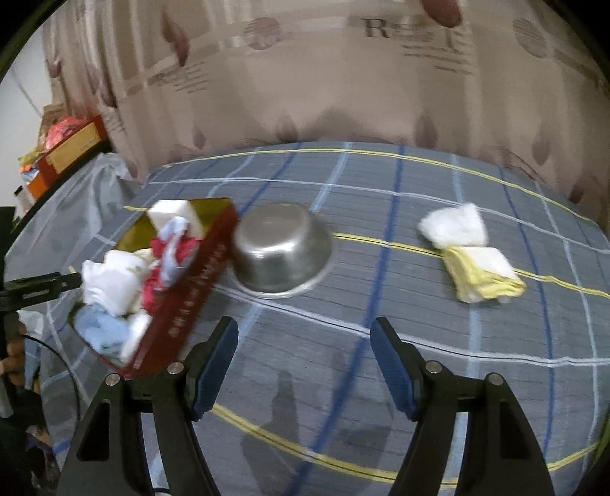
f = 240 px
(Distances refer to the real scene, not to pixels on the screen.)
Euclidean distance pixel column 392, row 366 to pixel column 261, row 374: 12.5 centimetres.
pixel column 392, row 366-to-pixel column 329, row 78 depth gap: 25.8 centimetres.
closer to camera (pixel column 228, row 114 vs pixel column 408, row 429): Pixel column 408, row 429.
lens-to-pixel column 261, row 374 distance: 17.2 centimetres.
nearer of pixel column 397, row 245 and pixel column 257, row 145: Pixel column 397, row 245.
